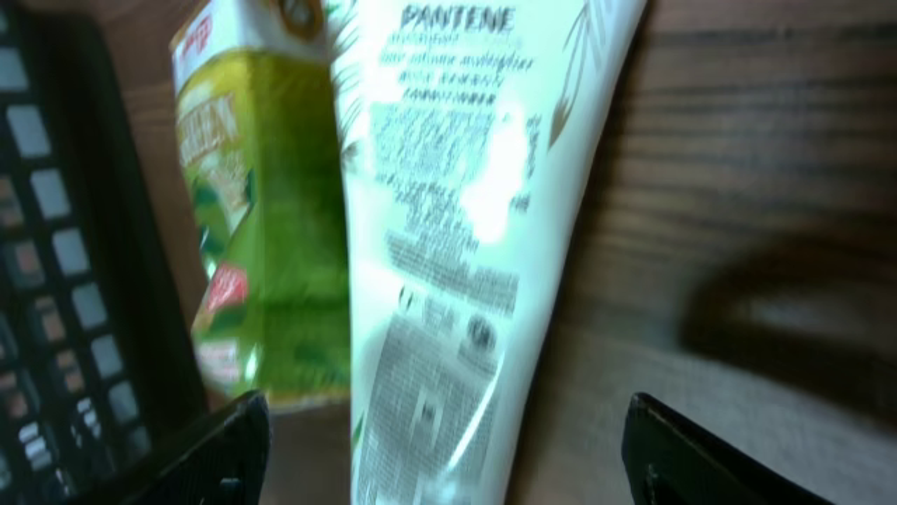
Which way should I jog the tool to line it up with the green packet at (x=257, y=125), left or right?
Hmm, left.

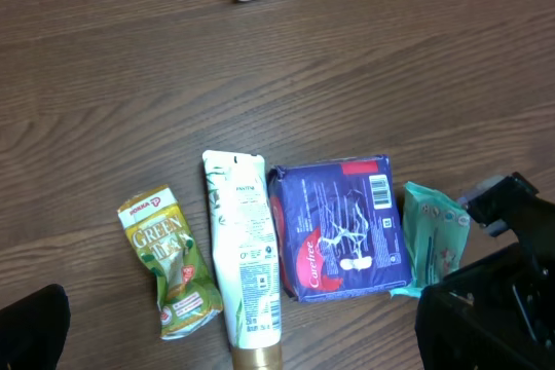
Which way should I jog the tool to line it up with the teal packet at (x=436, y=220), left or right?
Hmm, right.

